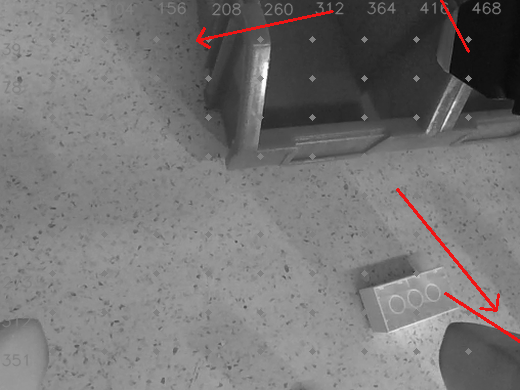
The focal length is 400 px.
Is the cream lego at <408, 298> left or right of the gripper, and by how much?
Right 11.9 centimetres
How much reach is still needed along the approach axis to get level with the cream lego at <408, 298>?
15.3 centimetres
